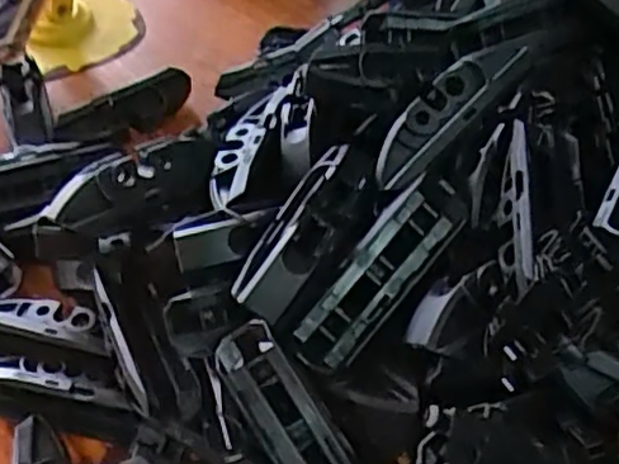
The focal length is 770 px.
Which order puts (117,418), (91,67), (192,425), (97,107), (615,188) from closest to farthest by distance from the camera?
(615,188) < (192,425) < (117,418) < (97,107) < (91,67)

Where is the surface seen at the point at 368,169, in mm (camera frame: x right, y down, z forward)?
(20, -21, 256)

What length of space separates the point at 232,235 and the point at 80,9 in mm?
259

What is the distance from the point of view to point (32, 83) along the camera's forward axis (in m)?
0.388

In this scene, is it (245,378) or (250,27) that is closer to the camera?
(245,378)

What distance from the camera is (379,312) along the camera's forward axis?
0.241 meters

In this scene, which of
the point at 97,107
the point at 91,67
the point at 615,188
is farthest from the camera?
the point at 91,67

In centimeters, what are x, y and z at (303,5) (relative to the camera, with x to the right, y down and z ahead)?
(-0.4, -14.0, 47.0)

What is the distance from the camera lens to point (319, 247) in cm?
23.4

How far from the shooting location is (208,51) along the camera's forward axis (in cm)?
43.8

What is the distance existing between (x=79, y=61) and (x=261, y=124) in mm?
176

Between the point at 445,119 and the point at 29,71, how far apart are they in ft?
0.780

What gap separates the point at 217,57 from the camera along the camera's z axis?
43.7 cm

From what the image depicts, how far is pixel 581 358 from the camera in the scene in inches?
7.99

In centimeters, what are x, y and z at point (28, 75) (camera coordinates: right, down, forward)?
(-14.4, -8.0, 39.0)

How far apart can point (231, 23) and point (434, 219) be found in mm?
243

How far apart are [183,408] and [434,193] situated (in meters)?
0.110

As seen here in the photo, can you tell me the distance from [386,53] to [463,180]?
6.3 centimetres

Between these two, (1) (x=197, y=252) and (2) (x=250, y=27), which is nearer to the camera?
(1) (x=197, y=252)

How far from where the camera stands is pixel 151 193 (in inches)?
11.11

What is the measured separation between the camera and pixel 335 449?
23.3 centimetres

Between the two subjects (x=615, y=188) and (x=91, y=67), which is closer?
(x=615, y=188)

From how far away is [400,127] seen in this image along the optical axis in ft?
0.859
